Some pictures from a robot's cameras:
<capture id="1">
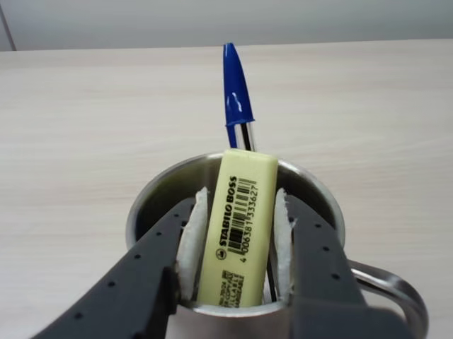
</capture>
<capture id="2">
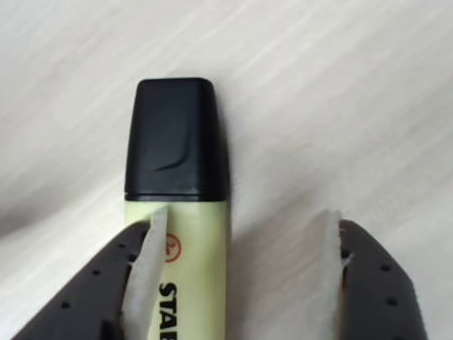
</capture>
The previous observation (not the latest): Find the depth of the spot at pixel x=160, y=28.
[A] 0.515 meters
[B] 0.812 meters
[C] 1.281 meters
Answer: [A]
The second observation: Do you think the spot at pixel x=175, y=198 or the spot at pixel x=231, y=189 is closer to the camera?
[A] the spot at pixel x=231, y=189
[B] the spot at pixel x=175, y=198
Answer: [B]
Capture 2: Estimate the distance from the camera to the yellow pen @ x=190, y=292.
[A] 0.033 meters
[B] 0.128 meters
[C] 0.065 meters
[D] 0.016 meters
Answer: [B]
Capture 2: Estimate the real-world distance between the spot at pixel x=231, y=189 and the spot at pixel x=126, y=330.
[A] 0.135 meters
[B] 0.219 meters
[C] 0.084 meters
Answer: [C]
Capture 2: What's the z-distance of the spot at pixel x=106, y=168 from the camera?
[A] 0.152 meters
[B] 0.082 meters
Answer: [A]
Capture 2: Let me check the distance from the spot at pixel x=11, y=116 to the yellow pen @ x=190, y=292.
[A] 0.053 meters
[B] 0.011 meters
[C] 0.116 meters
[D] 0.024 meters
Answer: [C]
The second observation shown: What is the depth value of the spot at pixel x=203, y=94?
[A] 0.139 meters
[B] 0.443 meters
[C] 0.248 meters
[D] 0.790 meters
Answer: [A]
